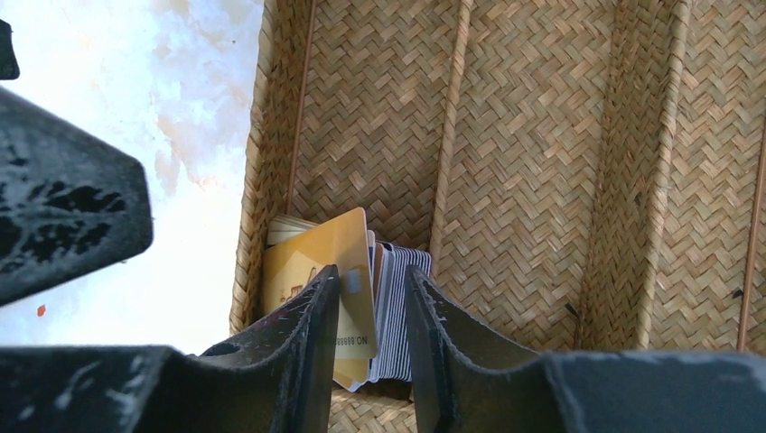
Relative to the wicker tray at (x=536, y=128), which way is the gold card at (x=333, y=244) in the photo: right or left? left
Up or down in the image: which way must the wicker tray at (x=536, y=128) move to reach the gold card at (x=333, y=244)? down
